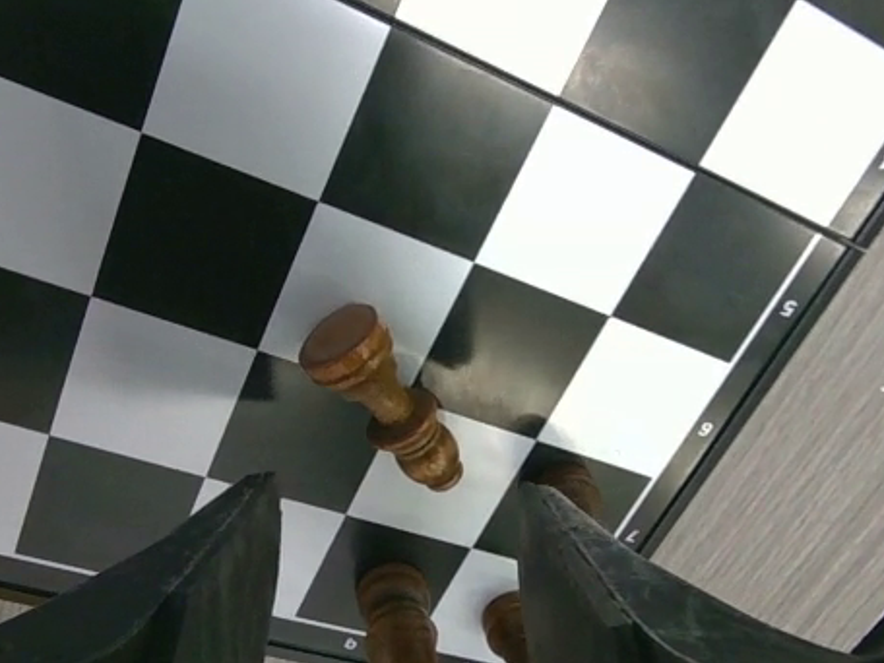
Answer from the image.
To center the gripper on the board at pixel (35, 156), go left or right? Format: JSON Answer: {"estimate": "left"}
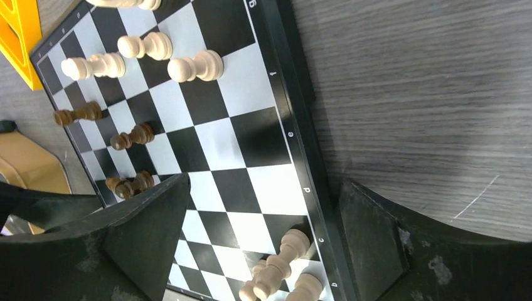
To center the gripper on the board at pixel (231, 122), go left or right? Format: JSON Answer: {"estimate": "left"}
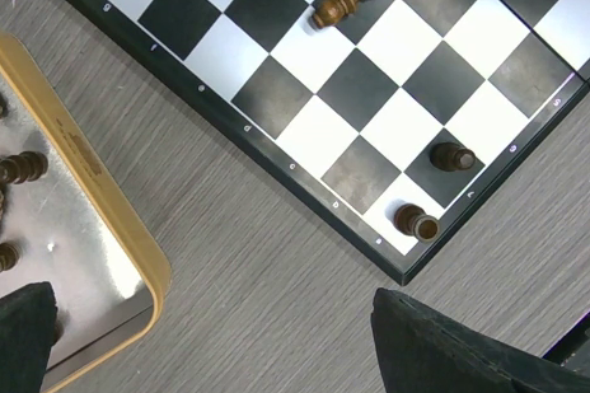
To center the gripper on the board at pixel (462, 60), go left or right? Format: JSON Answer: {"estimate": "right"}
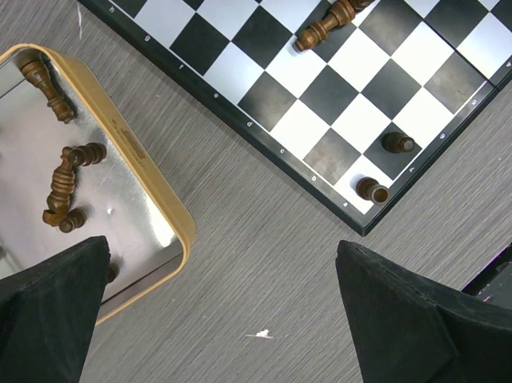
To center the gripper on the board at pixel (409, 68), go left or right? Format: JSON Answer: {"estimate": "right"}
